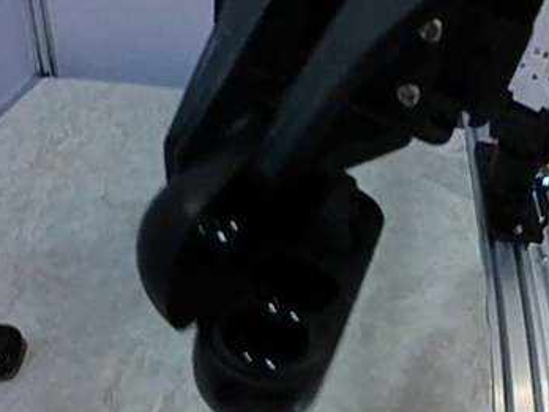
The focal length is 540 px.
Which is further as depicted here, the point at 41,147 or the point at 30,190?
the point at 41,147

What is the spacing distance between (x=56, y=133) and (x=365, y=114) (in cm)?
67.6

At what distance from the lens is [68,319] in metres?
0.479

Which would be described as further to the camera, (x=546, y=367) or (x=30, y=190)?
(x=30, y=190)

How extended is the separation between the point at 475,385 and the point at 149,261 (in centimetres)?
43.2

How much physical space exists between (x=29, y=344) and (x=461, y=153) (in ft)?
1.937

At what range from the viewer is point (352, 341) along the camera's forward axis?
0.472 metres

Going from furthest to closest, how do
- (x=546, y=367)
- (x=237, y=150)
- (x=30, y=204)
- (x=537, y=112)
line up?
(x=30, y=204), (x=537, y=112), (x=546, y=367), (x=237, y=150)

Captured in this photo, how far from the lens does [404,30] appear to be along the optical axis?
0.356 feet

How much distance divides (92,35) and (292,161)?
0.884 metres

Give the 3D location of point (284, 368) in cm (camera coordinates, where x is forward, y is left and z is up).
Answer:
(8.3, -0.2, -2.6)

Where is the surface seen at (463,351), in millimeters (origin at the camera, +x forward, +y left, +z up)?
(464, -174, -134)

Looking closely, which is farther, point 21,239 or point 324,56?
point 21,239

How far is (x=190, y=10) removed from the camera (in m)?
0.809

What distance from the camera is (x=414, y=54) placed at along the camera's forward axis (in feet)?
0.436

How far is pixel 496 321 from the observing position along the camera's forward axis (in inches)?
19.36

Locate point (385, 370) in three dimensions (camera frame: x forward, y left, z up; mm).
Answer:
(450, -97, -144)

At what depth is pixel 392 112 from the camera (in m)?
0.145

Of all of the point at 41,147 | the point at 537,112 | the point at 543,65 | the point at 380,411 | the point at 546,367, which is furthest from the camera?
the point at 41,147

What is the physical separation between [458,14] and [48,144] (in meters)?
0.680

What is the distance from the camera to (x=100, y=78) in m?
0.928

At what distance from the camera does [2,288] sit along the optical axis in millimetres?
504

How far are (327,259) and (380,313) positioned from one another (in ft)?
1.366
